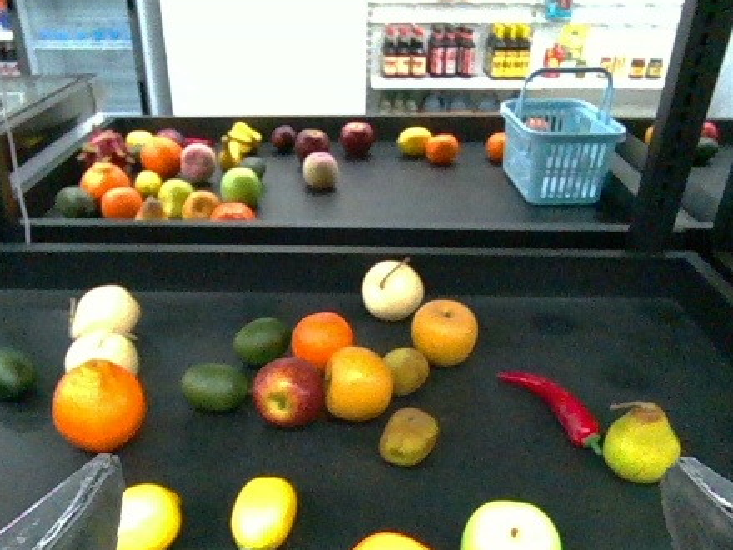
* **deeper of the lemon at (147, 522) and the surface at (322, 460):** The surface at (322, 460)
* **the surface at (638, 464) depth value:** 26.9 in
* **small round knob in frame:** Nope
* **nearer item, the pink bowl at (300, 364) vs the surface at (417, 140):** Pink bowl not found
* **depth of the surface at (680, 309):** 41.5 in
